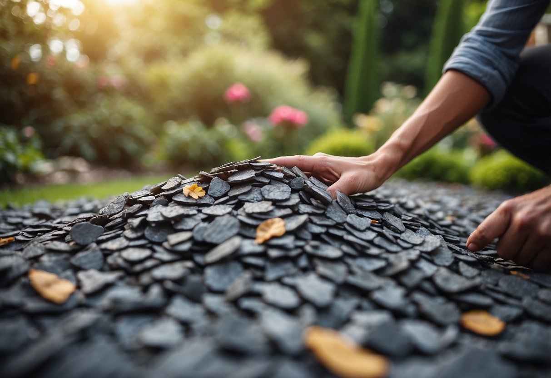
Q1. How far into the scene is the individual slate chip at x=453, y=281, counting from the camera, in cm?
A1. 45.2

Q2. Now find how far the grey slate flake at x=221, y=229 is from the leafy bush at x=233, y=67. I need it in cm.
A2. 241.0

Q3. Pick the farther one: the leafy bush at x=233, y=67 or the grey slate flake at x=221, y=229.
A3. leafy bush

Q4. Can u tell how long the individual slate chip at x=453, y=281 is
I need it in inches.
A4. 2.1

